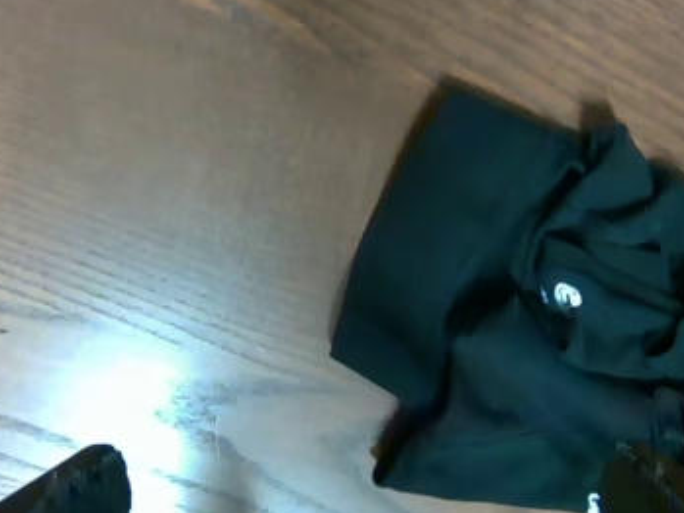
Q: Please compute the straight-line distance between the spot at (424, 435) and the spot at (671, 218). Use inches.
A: roughly 7.7 inches
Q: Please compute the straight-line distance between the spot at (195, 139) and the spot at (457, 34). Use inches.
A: roughly 6.4 inches
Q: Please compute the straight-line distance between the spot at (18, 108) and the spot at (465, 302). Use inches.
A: roughly 10.3 inches
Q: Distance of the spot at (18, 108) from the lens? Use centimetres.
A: roughly 33.6 centimetres
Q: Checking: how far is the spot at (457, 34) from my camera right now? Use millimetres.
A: roughly 366 millimetres
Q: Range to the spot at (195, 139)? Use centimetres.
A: roughly 35.1 centimetres
